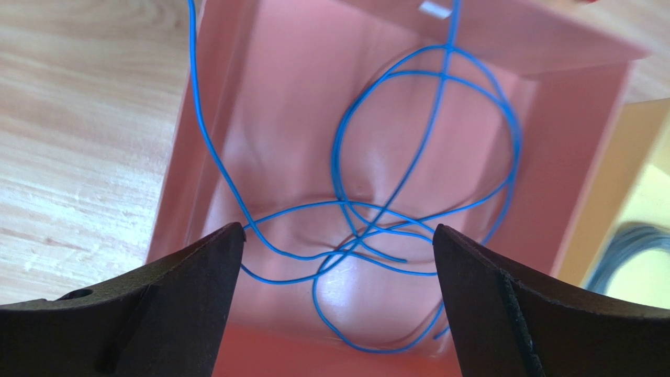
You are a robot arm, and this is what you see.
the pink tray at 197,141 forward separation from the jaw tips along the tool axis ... 0.033 meters
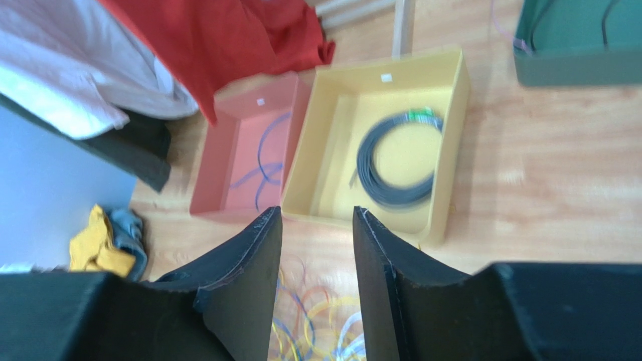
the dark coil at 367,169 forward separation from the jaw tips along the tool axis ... 0.180 meters
